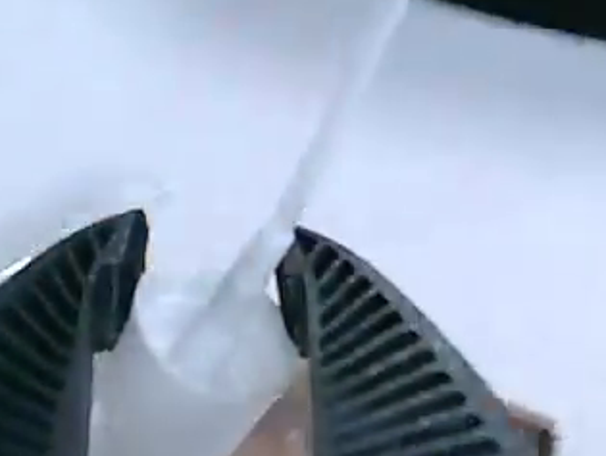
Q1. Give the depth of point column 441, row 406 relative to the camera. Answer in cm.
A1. about 10.1 centimetres

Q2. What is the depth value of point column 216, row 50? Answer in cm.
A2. about 53.9 centimetres

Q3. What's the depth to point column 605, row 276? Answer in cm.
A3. about 42.2 centimetres

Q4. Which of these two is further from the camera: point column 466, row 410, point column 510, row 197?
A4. point column 510, row 197

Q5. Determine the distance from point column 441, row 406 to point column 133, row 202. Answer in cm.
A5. about 37.6 centimetres

